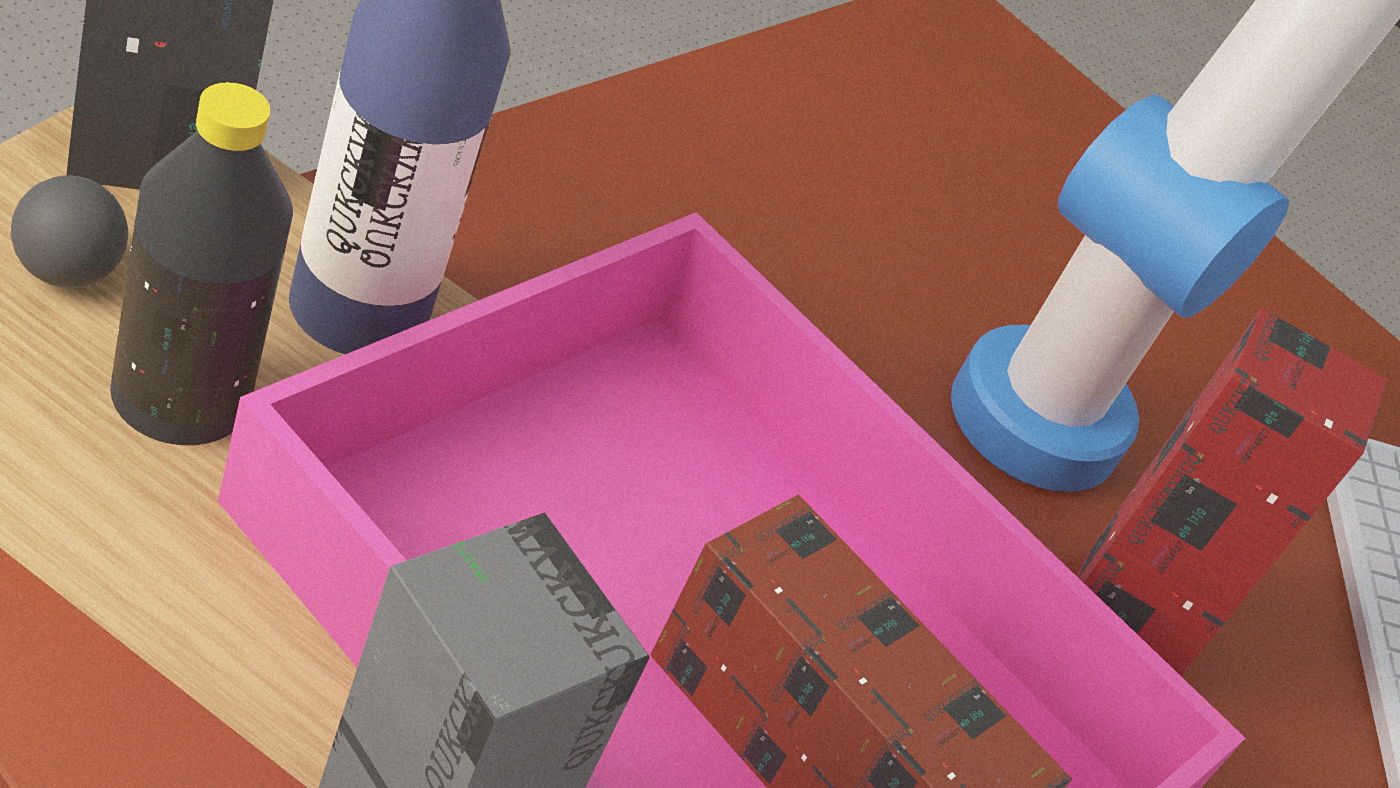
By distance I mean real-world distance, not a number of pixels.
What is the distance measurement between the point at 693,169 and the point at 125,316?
42.2 centimetres

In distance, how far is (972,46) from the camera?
4.728 feet

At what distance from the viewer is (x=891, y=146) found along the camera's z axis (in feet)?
4.342

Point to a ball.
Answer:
[69, 231]

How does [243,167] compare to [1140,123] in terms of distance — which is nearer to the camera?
[243,167]

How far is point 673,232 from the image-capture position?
3.517ft

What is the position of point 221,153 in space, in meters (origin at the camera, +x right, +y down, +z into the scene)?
(-0.209, -0.105, 0.862)

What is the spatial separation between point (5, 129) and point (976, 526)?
1716mm

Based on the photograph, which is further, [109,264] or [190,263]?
[109,264]

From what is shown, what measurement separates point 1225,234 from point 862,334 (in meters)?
0.252

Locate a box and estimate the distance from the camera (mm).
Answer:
[1232, 486], 966 mm

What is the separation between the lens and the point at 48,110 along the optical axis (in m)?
2.414

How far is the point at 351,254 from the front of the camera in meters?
0.992

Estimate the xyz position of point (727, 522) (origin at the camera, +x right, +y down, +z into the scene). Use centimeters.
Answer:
(1.4, 6.7, 103.8)

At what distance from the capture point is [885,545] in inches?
41.80

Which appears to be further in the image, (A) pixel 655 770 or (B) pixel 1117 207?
(B) pixel 1117 207

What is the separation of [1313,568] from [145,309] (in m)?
0.681

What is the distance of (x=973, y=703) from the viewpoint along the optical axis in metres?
0.885

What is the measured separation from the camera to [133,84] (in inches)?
40.25
